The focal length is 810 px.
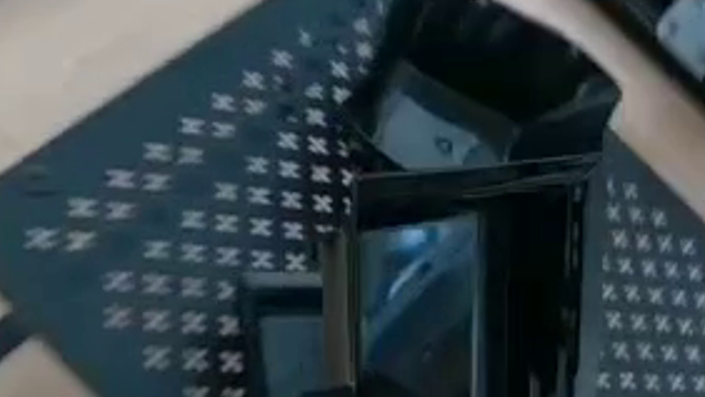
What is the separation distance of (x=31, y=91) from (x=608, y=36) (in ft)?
1.434

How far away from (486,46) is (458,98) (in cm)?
2.4

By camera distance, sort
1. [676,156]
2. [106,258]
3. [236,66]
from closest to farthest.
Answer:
[106,258], [236,66], [676,156]

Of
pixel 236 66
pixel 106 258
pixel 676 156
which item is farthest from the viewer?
pixel 676 156

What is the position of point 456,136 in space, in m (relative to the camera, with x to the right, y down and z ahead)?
(0.038, -0.023, 0.311)

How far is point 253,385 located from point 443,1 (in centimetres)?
15.9

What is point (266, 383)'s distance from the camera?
23.5cm

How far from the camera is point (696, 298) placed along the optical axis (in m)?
0.336

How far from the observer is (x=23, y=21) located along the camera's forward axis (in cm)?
43.9

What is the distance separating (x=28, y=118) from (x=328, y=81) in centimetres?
19.7

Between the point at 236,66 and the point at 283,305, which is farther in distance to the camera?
the point at 236,66

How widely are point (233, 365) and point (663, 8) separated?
0.555 meters

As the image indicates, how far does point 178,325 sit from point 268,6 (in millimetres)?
132

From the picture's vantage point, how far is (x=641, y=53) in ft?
2.171

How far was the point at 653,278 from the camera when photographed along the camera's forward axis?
0.331 metres

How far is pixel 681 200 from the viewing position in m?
0.355

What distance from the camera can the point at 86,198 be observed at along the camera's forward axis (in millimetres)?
237

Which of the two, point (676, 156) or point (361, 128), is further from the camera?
point (676, 156)

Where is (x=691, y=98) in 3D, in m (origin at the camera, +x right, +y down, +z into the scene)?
(0.260, -0.076, 0.665)

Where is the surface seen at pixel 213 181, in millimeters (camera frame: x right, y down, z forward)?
(-45, -5, 259)

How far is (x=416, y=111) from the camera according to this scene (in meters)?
0.310

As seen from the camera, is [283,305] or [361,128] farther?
[361,128]

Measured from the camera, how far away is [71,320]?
0.218 m
